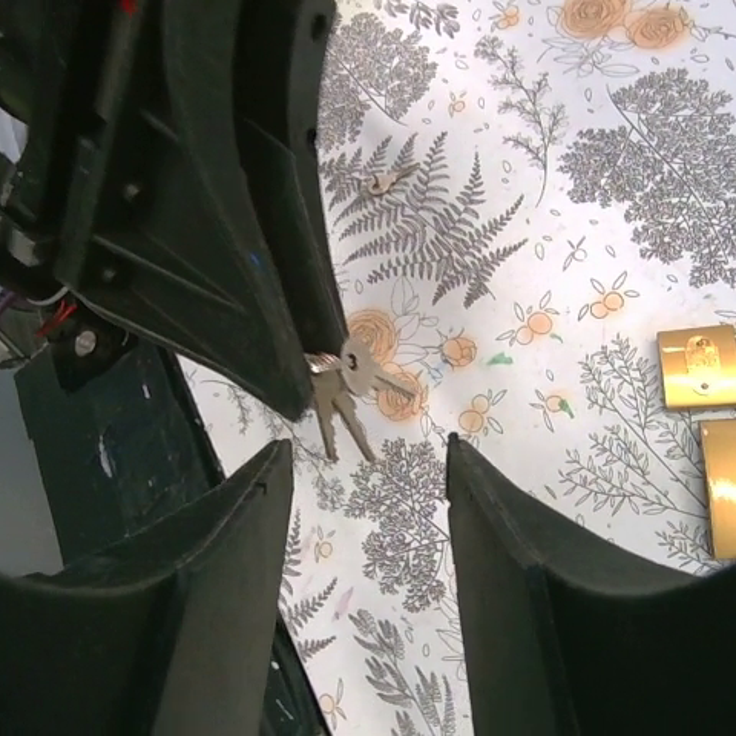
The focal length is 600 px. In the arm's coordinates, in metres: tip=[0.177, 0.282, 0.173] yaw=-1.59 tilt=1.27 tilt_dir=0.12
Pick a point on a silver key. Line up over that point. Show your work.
Silver key: pixel (362, 371)
Where the gripper would land: (506, 525)
Error right in the picture ≈ -0.020 m
Error up in the picture ≈ 0.038 m
Picture right, in the arm's axes = (cos(yaw), sin(yaw)) = (cos(-1.59), sin(-1.59)) = (-0.019, -1.000)
Picture up, in the arm's axes = (-sin(yaw), cos(yaw)) = (1.000, -0.019)
Move = error right * picture right + error up * picture up = -0.020 * (-0.019, -1.000) + 0.038 * (1.000, -0.019) = (0.038, 0.019) m
New position = tip + move = (0.177, 0.282) + (0.038, 0.019) = (0.215, 0.301) m
Length of the move = sqrt(0.038^2 + 0.019^2) = 0.042 m
Lined up before moving (within 0.02 m)? 0.042 >= 0.02, so no
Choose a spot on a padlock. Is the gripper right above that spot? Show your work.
Padlock: pixel (699, 356)
Where the gripper would land: (506, 525)
Error right in the picture ≈ 0.093 m
Error up in the picture ≈ 0.065 m
Picture right, in the arm's axes = (cos(yaw), sin(yaw)) = (cos(-1.59), sin(-1.59)) = (-0.019, -1.000)
Picture up, in the arm's axes = (-sin(yaw), cos(yaw)) = (1.000, -0.019)
Move = error right * picture right + error up * picture up = 0.093 * (-0.019, -1.000) + 0.065 * (1.000, -0.019) = (0.063, -0.094) m
New position = tip + move = (0.177, 0.282) + (0.063, -0.094) = (0.240, 0.188) m
Length of the move = sqrt(0.063^2 + (-0.094)^2) = 0.113 m
Lined up (within 0.02 m)? 0.113 >= 0.02, so no
